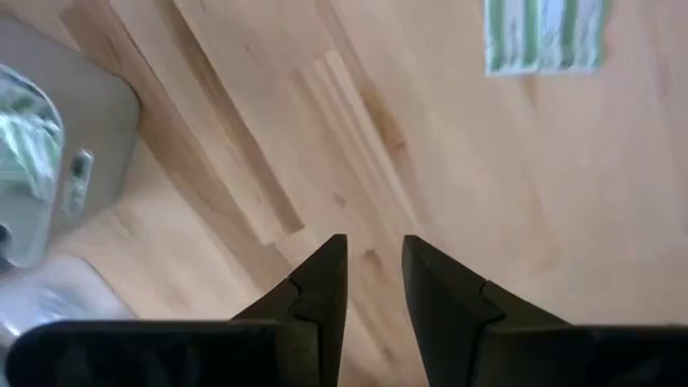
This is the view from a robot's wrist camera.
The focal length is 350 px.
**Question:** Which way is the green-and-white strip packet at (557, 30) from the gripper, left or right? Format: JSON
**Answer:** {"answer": "right"}

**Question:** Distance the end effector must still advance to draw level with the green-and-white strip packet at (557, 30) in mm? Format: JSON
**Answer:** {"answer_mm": 144}

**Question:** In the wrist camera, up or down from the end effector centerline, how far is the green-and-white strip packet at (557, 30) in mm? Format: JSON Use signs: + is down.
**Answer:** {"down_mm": -80}

